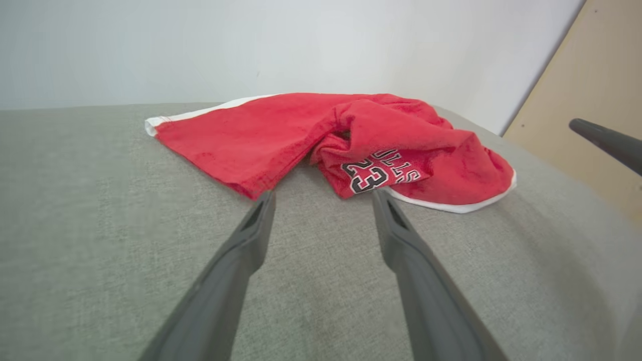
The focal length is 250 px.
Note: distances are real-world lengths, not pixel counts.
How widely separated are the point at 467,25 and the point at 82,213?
0.92 m

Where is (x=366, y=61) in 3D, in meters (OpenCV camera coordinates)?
(0.116, -0.329, 0.603)

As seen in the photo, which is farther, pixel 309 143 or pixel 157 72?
pixel 157 72

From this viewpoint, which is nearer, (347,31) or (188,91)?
(188,91)

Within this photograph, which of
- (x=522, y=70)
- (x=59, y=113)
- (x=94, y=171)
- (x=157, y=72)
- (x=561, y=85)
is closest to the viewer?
(x=94, y=171)

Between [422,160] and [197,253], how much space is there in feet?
0.61

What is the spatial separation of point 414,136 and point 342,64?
462mm

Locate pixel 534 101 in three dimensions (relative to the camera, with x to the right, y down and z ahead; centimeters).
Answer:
(82.6, -35.0, 89.2)

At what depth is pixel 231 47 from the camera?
44.9 centimetres

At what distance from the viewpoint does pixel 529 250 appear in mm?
221

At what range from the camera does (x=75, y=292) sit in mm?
112

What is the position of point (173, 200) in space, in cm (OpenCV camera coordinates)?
(-10.4, 0.6, 16.8)

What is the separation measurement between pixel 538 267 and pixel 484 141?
0.976 feet

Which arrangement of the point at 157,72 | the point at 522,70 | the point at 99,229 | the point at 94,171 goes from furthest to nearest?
the point at 522,70, the point at 157,72, the point at 94,171, the point at 99,229

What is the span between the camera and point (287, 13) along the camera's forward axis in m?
0.46

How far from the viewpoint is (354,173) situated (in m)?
0.20

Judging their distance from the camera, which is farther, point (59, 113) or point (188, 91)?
point (188, 91)

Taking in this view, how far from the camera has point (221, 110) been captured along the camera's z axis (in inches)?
10.06

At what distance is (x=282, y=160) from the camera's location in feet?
0.61

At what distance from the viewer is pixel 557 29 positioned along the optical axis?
76.2cm

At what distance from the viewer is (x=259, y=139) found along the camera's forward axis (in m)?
0.24

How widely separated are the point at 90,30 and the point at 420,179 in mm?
507

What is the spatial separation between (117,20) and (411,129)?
0.47m
